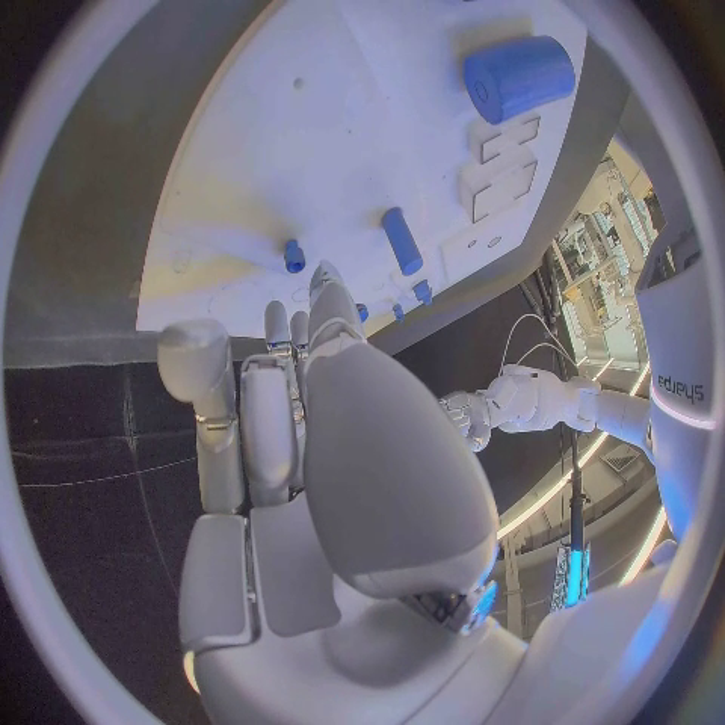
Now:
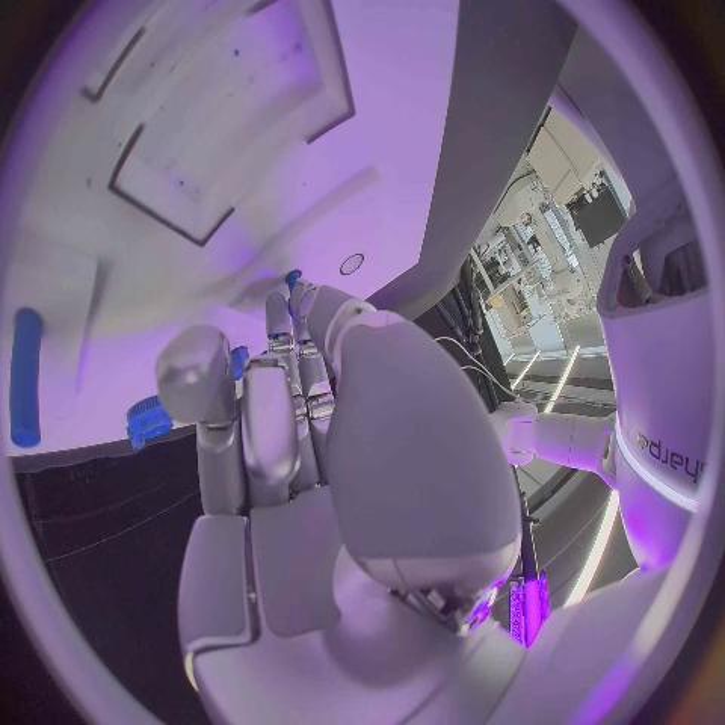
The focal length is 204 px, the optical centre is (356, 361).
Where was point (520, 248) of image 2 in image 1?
[600, 239]
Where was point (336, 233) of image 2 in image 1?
[494, 225]
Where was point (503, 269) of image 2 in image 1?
[582, 260]
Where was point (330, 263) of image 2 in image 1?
[485, 240]
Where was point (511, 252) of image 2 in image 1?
[591, 243]
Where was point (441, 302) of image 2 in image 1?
[524, 283]
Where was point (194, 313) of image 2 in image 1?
[426, 250]
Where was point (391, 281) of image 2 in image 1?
[502, 256]
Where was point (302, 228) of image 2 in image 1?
[486, 221]
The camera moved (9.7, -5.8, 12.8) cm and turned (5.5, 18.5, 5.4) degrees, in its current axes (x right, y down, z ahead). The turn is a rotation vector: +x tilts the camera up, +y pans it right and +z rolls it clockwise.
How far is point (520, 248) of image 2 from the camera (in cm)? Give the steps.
Match in image 1: (600, 239)
Lens distortion: too large to triangulate
Depth by eye ≈ 236.5 cm
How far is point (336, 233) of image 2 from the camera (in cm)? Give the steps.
Match in image 1: (494, 225)
Lens distortion: too large to triangulate
Depth by eye ≈ 11.8 cm
